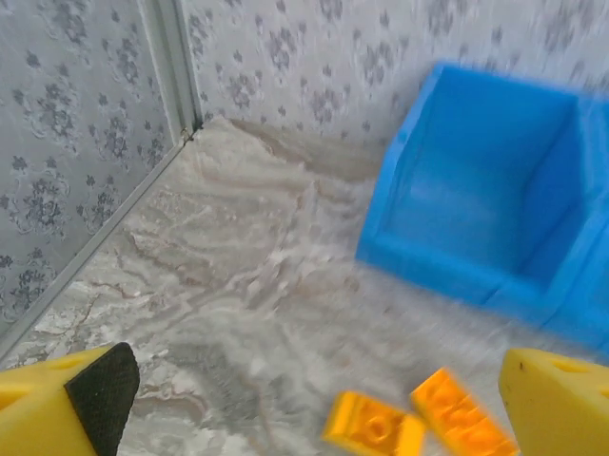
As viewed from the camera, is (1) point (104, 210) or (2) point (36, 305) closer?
(2) point (36, 305)

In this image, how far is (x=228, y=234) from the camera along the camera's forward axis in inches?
14.64

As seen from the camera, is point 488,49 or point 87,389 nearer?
point 87,389

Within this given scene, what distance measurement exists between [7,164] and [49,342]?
15.1cm

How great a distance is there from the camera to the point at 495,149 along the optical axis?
0.433 m

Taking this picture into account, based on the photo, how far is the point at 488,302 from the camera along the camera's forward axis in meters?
0.289

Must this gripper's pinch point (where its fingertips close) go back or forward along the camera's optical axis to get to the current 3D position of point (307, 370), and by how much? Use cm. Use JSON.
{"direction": "forward", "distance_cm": 18.9}

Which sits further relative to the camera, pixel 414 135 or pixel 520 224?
pixel 520 224

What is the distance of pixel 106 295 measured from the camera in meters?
0.318

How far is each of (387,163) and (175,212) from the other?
0.745ft

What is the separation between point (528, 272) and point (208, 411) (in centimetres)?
28.3

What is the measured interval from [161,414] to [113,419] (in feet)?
0.654

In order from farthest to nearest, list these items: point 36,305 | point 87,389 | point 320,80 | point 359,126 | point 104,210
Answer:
point 359,126
point 320,80
point 104,210
point 36,305
point 87,389

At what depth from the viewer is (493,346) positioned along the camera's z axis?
30.1 centimetres

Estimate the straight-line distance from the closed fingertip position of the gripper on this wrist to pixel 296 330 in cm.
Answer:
21.6

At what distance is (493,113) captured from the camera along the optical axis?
407 millimetres

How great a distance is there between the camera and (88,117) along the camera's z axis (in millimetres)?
381

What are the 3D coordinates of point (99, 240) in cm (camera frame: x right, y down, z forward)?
(-21.4, 1.2, 37.8)

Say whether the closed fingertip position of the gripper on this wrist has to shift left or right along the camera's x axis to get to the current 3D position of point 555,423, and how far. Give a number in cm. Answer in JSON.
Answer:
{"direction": "right", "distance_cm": 4.7}

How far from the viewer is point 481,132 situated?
0.426 m

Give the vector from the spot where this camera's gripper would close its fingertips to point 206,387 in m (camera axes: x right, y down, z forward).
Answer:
(-0.075, 0.080, 0.177)

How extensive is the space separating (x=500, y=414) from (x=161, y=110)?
50.5 centimetres

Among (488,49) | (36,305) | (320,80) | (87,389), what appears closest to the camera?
(87,389)

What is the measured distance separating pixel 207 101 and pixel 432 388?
0.459 meters

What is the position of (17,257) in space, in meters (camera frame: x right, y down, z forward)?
(-0.264, 0.027, 0.334)

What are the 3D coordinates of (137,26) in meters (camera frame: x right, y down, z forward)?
(-0.195, -0.231, 0.421)

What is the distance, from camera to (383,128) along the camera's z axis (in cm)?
48.7
